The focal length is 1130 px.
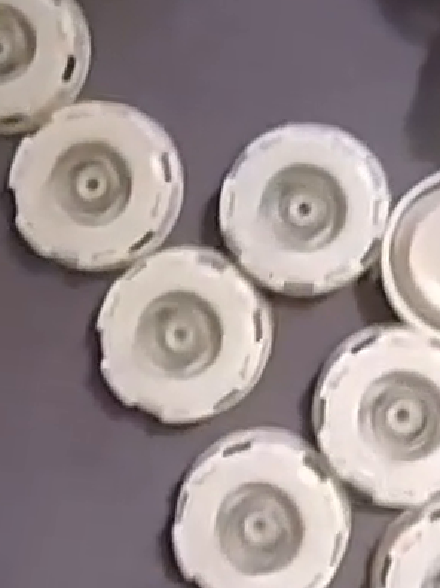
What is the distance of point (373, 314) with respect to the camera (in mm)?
440

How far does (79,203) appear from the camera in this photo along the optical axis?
0.443 meters

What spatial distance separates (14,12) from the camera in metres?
0.433

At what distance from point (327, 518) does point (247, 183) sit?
0.126 metres

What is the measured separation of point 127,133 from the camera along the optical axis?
42.8 centimetres

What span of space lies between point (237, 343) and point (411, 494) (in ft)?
0.274

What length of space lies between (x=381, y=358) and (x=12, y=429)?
153 millimetres

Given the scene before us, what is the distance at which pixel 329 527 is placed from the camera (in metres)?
0.427

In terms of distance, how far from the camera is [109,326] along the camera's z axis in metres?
0.434

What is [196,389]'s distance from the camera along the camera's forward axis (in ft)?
1.422

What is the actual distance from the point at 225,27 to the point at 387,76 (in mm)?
69

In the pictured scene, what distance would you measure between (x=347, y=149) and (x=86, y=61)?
0.114 meters

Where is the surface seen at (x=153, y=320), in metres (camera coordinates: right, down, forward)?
(-0.025, 0.010, 0.435)

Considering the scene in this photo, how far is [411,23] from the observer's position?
43.5 cm

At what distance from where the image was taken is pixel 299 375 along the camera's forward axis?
0.444m

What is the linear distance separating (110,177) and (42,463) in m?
0.118

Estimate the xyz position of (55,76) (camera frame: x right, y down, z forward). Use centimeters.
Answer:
(-6.4, -8.5, 43.8)

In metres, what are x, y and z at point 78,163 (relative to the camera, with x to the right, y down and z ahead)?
(-0.055, -0.051, 0.438)
